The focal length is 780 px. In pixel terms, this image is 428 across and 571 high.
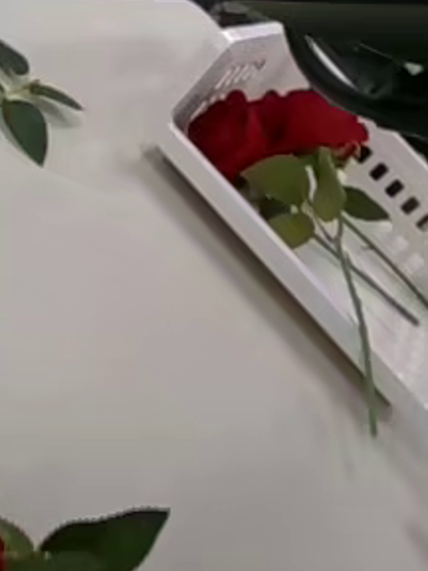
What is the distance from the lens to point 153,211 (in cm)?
60.7

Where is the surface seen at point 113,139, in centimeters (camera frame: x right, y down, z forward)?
(-8.2, -12.0, 63.2)

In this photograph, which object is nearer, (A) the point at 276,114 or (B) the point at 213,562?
(B) the point at 213,562

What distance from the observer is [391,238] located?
86.4cm

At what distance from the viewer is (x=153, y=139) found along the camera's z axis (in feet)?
2.22

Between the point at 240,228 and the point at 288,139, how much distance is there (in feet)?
0.33

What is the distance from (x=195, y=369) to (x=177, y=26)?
51.8cm

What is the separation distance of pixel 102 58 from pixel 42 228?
27.0 centimetres

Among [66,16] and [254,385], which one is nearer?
[254,385]

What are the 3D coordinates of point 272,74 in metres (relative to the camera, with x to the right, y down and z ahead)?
(0.059, -0.214, 0.769)

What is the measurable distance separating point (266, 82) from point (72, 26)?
0.20 metres

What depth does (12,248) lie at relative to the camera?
474 mm

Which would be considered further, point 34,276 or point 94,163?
point 94,163

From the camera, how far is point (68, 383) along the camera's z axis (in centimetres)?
44.1

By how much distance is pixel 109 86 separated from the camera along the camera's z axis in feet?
2.25

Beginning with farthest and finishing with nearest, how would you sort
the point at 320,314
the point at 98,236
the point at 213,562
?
the point at 320,314, the point at 98,236, the point at 213,562

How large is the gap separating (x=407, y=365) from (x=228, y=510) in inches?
12.66

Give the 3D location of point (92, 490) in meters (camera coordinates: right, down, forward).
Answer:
(-0.061, 0.101, 0.409)

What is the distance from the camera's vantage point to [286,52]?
2.454 ft

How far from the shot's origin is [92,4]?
0.77 m

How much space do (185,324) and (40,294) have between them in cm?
11.8

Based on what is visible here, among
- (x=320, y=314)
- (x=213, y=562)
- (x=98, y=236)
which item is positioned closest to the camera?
(x=213, y=562)

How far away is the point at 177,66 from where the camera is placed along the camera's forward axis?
2.683ft
